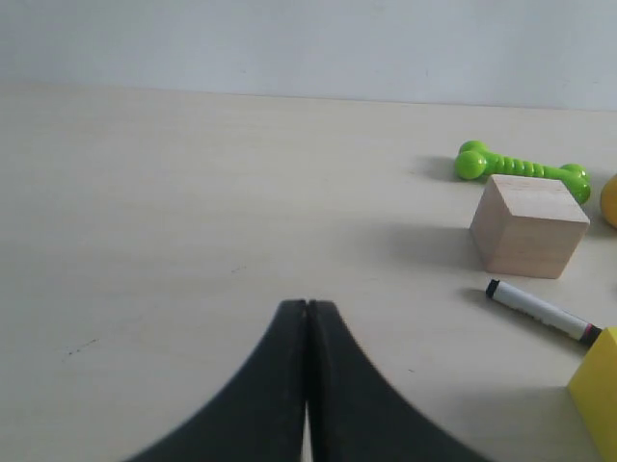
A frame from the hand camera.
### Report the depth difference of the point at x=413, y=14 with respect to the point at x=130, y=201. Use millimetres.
175 mm

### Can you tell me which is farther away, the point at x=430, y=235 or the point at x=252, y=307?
The point at x=430, y=235

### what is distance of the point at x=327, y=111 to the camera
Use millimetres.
641 mm

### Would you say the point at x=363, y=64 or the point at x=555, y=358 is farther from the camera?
The point at x=363, y=64

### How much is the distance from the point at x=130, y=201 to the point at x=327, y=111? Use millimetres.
305 mm

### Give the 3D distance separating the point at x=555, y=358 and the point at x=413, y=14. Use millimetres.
460 mm

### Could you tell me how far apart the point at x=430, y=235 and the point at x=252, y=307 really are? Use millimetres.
176 mm

